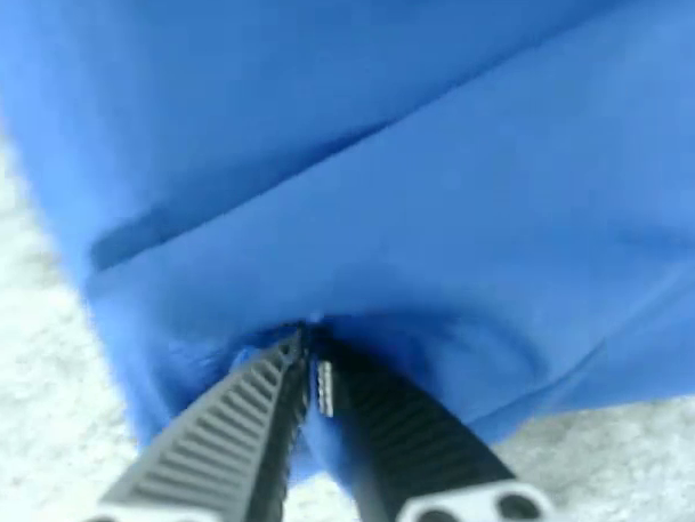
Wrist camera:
Is the point at x=370, y=343 or the point at x=664, y=109 the nearer one?
Answer:
The point at x=664, y=109 is closest.
Give me the depth of the point at x=619, y=37.
Answer:
I'd say 0.095 meters.
The point at x=45, y=449 and the point at x=248, y=331: which one is nearer to the camera?
Answer:
That would be the point at x=248, y=331.
